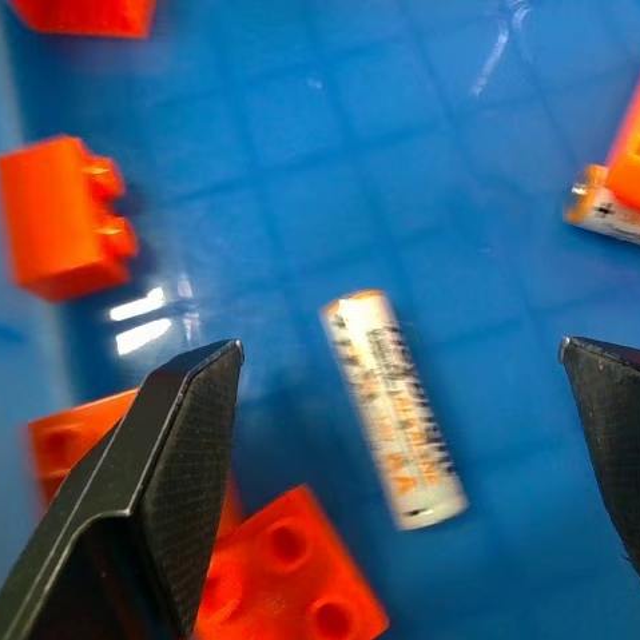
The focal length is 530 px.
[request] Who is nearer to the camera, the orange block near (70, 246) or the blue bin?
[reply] Should be the orange block.
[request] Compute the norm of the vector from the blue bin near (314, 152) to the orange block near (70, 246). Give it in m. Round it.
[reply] Roughly 0.07m in a straight line.
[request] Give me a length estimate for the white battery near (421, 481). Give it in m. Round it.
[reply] around 0.05m
